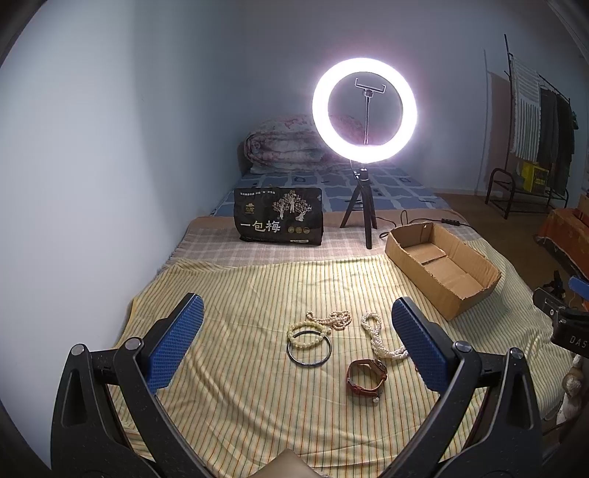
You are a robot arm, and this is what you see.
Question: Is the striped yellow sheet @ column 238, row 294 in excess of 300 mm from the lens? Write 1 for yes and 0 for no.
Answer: 1

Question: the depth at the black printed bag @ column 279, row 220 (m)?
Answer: Roughly 0.584 m from the viewpoint.

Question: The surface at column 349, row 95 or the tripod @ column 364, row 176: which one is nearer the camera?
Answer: The tripod @ column 364, row 176 is closer.

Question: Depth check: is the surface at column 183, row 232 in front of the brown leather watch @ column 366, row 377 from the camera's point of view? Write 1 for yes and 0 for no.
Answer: 0

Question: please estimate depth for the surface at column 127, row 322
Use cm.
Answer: Its depth is about 36.1 cm.

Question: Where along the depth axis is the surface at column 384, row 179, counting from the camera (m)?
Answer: I'd estimate 1.138 m.

